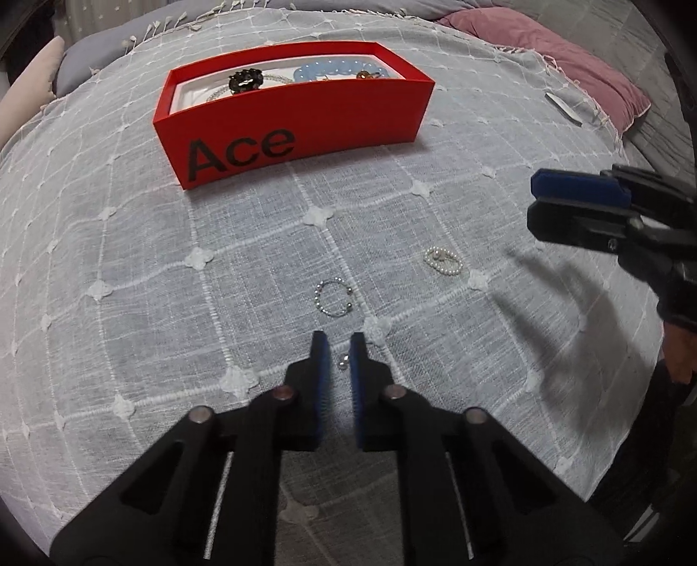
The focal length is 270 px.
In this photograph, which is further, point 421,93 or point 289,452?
point 421,93

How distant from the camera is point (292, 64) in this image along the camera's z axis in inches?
6.45

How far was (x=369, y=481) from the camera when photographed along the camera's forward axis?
0.305 feet

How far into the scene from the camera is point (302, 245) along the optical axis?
0.141 metres

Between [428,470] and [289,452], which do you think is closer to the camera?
[428,470]

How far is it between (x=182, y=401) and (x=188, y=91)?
0.207 m

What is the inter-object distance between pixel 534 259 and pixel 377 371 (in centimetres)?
14.2

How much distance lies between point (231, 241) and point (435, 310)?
116 mm

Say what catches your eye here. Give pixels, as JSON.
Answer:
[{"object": "open ring", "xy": [333, 298]}, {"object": "pearl ring", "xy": [443, 261]}]

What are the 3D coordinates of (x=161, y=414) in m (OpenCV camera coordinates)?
(-0.085, 0.068, 0.096)

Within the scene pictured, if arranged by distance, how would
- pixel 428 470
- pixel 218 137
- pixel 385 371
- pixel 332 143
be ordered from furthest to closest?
pixel 332 143 > pixel 218 137 > pixel 385 371 > pixel 428 470

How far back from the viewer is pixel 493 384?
0.375 ft

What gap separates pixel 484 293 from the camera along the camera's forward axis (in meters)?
0.137

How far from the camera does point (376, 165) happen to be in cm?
17.3

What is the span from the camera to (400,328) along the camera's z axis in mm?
125

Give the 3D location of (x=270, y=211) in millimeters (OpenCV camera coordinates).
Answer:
(-39, -36, 150)

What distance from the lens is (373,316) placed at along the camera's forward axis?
12.7 cm

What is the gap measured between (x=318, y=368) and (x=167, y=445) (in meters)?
0.059
